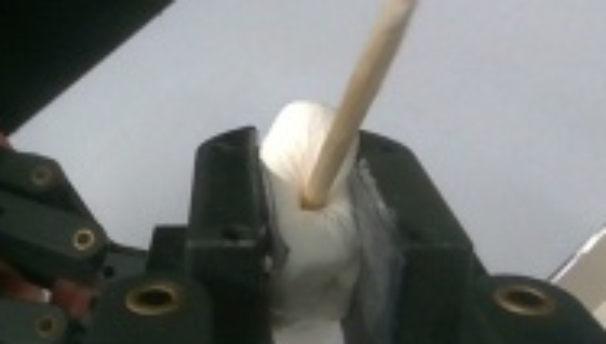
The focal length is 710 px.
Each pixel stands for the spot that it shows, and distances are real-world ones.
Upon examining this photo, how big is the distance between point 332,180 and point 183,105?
299 mm

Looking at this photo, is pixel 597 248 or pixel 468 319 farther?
pixel 597 248

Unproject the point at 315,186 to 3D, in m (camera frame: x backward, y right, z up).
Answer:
(-0.101, 0.002, -0.002)

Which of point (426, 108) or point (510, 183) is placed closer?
point (510, 183)

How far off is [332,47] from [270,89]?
3.8 cm

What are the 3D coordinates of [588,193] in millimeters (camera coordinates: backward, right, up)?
(-251, 96, -7)

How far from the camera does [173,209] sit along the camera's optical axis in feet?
1.119

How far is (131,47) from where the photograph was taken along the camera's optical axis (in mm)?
464

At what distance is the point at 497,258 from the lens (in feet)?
0.821

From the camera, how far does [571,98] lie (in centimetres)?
27.8

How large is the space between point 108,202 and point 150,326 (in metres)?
0.316

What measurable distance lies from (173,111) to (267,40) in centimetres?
6.6

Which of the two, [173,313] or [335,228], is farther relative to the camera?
[335,228]

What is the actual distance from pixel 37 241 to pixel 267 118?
19.4 cm

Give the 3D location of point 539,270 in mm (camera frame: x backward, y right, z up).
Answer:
(-241, 77, -32)

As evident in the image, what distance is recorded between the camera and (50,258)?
17.1 cm

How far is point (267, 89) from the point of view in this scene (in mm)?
367

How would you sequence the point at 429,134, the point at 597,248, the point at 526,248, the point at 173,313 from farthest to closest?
the point at 429,134
the point at 526,248
the point at 597,248
the point at 173,313

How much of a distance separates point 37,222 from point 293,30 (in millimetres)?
241

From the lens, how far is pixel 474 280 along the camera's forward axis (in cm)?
7.9

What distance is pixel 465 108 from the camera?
29.9 cm

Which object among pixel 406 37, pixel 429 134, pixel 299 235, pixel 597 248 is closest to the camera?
pixel 299 235

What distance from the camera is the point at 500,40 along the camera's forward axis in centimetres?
31.4
